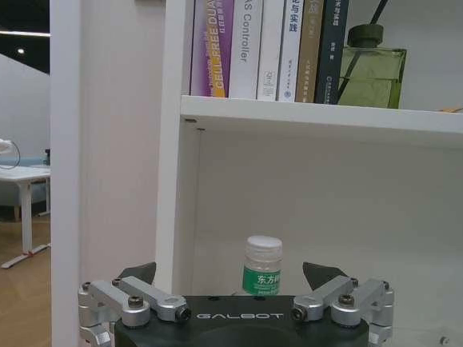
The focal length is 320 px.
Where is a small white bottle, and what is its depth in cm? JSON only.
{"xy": [264, 266], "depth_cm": 32.8}
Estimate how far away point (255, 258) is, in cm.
32.9
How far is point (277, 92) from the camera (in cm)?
33.8
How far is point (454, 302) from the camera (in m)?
0.556
